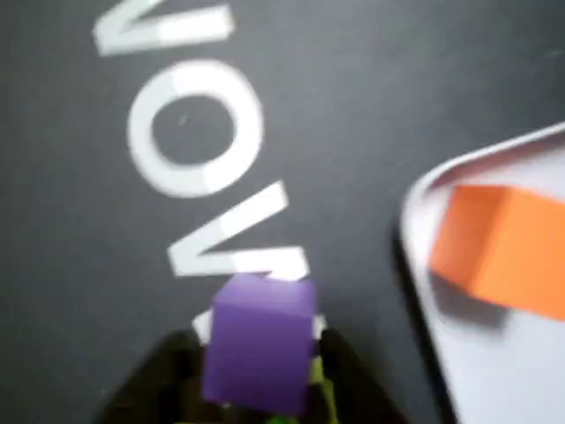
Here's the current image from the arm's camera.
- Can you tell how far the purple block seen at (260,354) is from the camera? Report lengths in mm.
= 67
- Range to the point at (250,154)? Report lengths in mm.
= 88
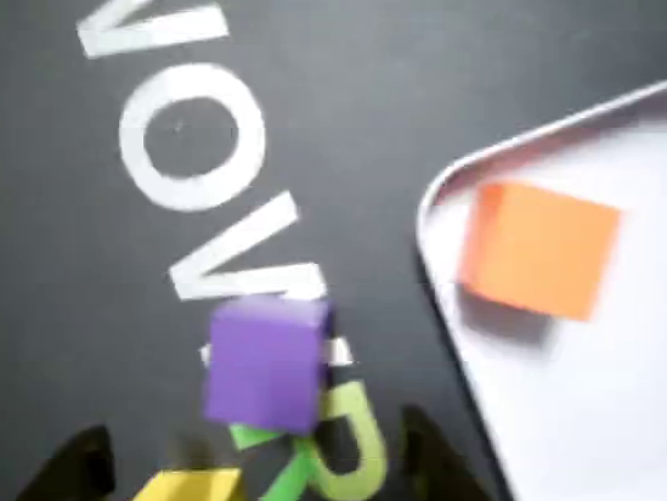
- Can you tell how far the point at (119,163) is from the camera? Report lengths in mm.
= 113
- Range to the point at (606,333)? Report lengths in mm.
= 106
